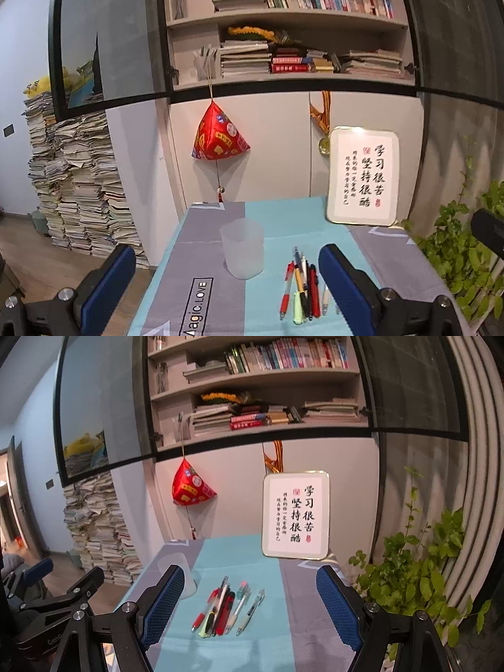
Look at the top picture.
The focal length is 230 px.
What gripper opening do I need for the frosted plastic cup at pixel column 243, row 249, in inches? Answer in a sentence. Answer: The breadth of the frosted plastic cup at pixel column 243, row 249 is about 2.9 inches.
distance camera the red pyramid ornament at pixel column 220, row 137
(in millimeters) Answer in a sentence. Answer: Relative to the camera, the red pyramid ornament at pixel column 220, row 137 sits at a depth of 702 millimeters.
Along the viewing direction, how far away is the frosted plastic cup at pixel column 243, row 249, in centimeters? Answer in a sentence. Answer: The frosted plastic cup at pixel column 243, row 249 appears at a camera distance of 37.3 centimeters.
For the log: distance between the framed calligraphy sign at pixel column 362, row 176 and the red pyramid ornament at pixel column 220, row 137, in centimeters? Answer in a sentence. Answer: The distance of the framed calligraphy sign at pixel column 362, row 176 from the red pyramid ornament at pixel column 220, row 137 is about 43.4 centimeters.
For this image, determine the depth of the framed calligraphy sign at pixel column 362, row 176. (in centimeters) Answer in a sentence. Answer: The distance from the camera to the framed calligraphy sign at pixel column 362, row 176 is 50.0 centimeters.
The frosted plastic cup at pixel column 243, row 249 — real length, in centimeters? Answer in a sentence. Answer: Measured end to end, the frosted plastic cup at pixel column 243, row 249 is approximately 12.0 centimeters.
